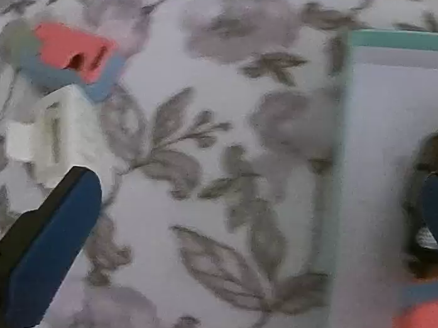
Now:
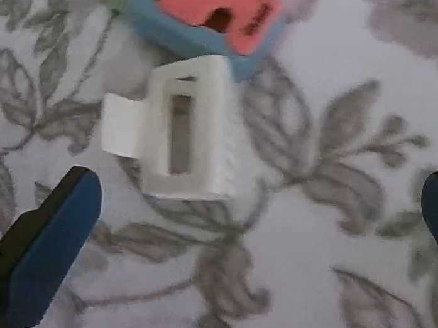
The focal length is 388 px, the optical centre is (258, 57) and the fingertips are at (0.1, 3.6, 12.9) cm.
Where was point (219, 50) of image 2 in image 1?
[73, 82]
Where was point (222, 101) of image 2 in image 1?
[75, 116]
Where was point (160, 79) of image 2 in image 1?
[40, 109]
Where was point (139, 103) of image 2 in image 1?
[29, 126]
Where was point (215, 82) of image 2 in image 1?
[69, 103]
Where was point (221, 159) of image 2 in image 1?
[77, 155]
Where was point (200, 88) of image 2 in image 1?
[61, 110]
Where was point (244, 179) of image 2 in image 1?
[103, 169]
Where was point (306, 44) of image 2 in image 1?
[140, 70]
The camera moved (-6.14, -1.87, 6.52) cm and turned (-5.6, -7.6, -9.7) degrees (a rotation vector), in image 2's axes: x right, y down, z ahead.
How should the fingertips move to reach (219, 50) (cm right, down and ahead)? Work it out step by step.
Same point in image 1: (73, 82)
Lens distortion: too large to triangulate
Depth: about 15.5 cm
Right of the camera = (x - centre x) * depth / focal length = (219 - 258) * 15.5 / 388 = -1.6 cm
Down from the camera = (y - centre y) * depth / focal length = (50 - 57) * 15.5 / 388 = -0.3 cm
From the fingertips = (right, down, depth) - fingertips = (-1.6, -0.3, 15.5) - (0.1, 3.6, 12.9) = (-1.7, -3.9, 2.6) cm
Would closing now pinch that exact spot? no
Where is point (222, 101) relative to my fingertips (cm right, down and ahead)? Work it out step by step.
Same point in image 1: (75, 116)
Lens distortion: too large to triangulate
Depth: about 13.4 cm
Right of the camera = (x - centre x) * depth / focal length = (222 - 258) * 13.4 / 388 = -1.2 cm
Down from the camera = (y - centre y) * depth / focal length = (101 - 57) * 13.4 / 388 = 1.5 cm
From the fingertips = (right, down, depth) - fingertips = (-1.2, 1.5, 13.4) - (0.1, 3.6, 12.9) = (-1.3, -2.1, 0.5) cm
Would closing now pinch that exact spot? no
